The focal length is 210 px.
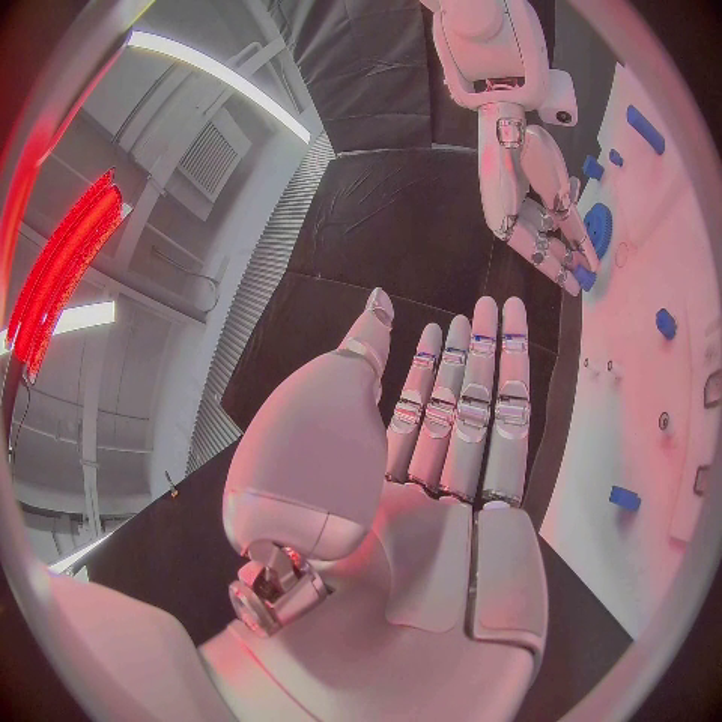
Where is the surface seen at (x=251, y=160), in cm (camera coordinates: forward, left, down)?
(139.8, 108.2, -156.8)

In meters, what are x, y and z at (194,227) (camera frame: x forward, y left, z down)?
(1.338, 1.584, -1.016)

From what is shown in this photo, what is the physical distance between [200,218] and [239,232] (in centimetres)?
51.6

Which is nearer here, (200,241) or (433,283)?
(433,283)

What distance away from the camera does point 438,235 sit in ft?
2.410

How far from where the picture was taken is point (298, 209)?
3.943 feet

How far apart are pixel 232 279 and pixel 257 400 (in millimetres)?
944

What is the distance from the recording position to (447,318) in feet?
2.208

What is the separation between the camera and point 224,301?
1.306 m

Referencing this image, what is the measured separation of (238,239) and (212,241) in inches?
11.65

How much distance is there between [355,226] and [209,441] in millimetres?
1388

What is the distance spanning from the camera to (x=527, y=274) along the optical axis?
575 millimetres

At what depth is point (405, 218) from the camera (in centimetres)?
80.6

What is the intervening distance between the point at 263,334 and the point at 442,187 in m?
1.061

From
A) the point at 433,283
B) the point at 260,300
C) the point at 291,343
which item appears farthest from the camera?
the point at 260,300

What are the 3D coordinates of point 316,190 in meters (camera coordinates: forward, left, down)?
(1.086, 0.302, -0.877)

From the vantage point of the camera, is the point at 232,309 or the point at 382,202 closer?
the point at 382,202

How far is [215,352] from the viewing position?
125.1cm

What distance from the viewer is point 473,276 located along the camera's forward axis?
2.155ft

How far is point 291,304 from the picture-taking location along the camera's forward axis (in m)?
0.951

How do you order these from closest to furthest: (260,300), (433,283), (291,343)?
(433,283), (291,343), (260,300)

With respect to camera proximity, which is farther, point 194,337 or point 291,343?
point 194,337

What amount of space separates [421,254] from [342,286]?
352 millimetres
